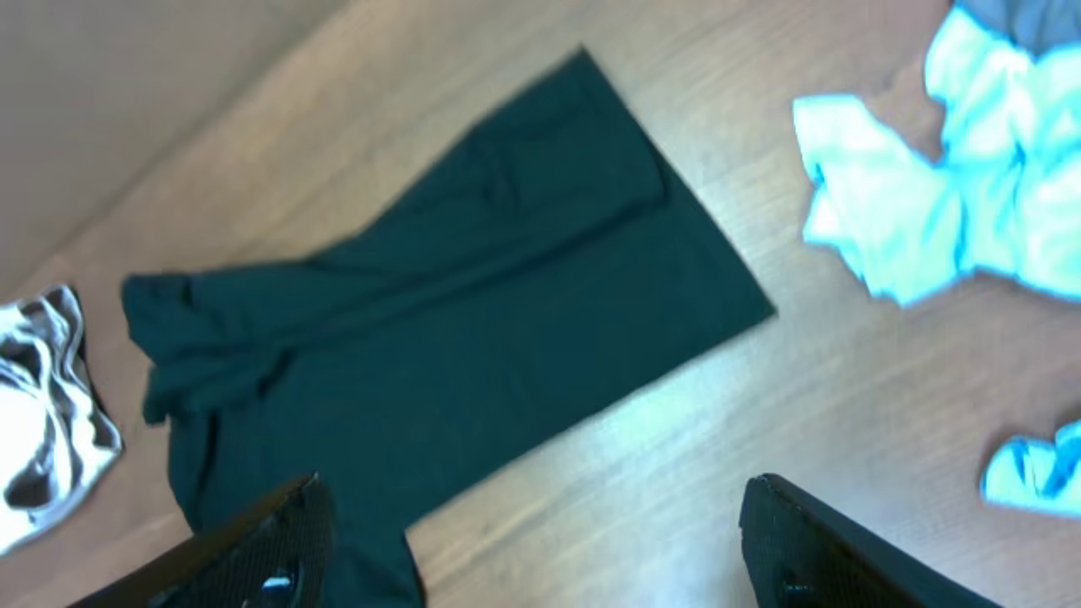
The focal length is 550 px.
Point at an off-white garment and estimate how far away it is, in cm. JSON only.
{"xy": [58, 433], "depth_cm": 63.5}
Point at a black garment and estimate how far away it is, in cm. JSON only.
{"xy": [377, 363], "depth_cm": 53.0}
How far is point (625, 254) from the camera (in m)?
0.46
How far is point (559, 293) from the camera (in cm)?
47.4
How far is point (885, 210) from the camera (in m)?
0.38
